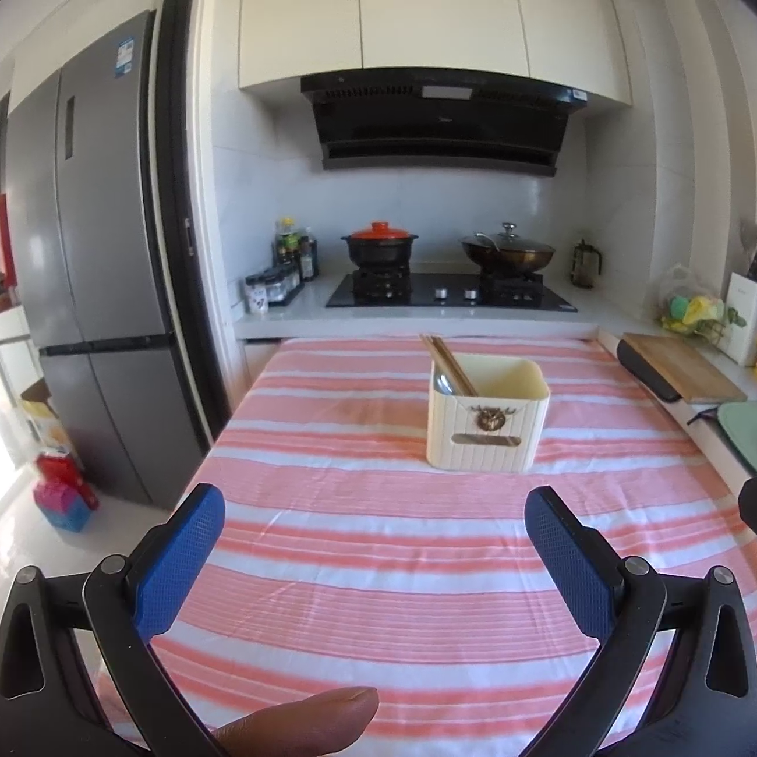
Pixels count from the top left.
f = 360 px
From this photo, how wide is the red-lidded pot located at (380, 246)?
20.0 centimeters
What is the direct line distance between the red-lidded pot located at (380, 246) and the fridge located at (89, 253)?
92.7 centimeters
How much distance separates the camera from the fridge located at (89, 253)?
79.4 centimeters
